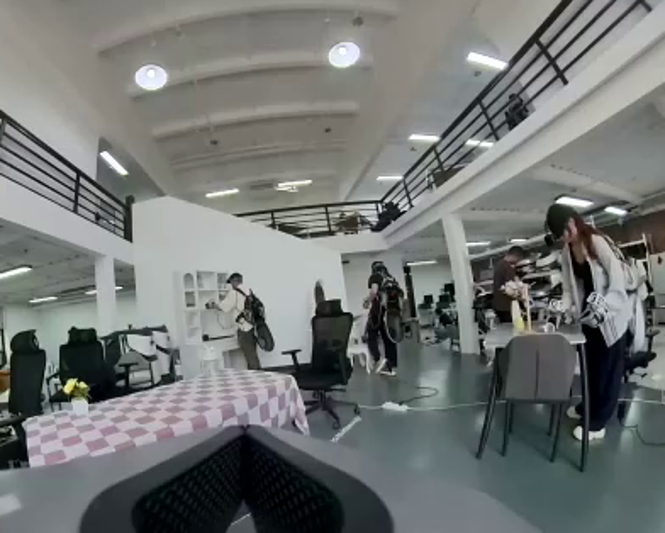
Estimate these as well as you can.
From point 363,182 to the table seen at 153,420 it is 7.25 m.
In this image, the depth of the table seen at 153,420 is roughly 0.64 m.
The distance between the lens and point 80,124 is 2.75 m.
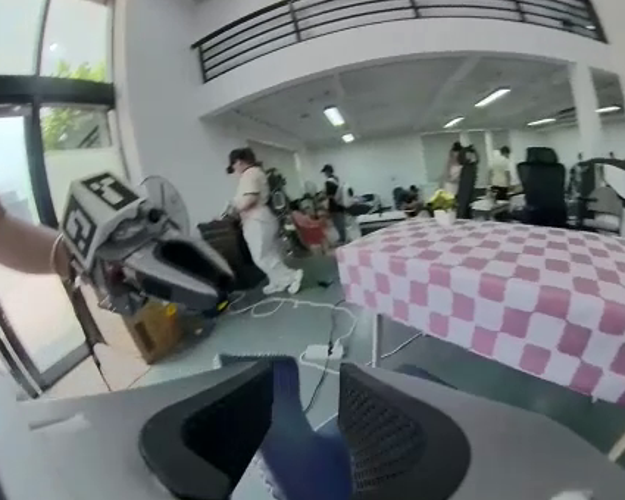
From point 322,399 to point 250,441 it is 1.13 m.
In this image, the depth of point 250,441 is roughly 0.08 m.
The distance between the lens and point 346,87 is 3.25 m.
